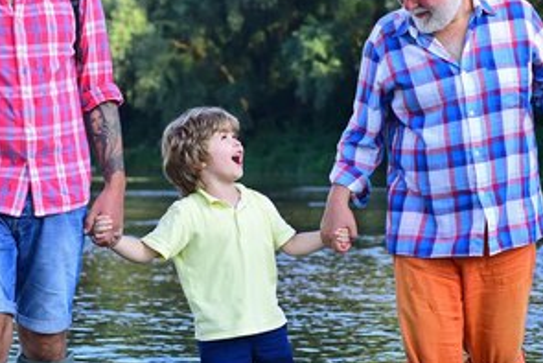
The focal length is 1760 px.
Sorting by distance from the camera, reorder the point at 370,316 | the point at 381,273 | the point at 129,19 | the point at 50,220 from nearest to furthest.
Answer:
the point at 50,220 → the point at 370,316 → the point at 381,273 → the point at 129,19

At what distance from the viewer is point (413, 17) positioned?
618 cm

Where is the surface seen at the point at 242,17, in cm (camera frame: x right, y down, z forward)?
(-94, -522, 5616)

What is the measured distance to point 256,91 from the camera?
6082 cm

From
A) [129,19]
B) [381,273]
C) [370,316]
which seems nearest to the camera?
[370,316]

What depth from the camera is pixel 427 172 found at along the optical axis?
6169mm

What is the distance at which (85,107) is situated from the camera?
6.41 m

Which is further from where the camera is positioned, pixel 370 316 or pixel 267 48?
pixel 267 48

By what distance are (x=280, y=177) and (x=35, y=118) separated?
153 ft

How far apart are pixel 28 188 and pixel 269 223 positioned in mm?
1029

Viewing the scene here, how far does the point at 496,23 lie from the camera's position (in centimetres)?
616

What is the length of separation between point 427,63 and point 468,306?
0.87m

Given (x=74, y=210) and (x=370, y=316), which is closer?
(x=74, y=210)

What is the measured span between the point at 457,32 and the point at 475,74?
0.59 ft

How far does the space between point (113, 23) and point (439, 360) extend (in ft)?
162

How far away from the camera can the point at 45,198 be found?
6.02m

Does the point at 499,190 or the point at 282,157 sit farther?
the point at 282,157

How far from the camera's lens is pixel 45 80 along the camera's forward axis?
19.9 feet

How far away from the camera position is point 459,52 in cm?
618

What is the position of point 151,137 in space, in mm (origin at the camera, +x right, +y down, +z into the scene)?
(-4216, -1560, 62409)

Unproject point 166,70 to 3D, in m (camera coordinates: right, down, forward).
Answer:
(-3.29, -3.47, 55.44)

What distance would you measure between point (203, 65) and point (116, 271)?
42.6m

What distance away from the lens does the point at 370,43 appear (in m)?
6.29
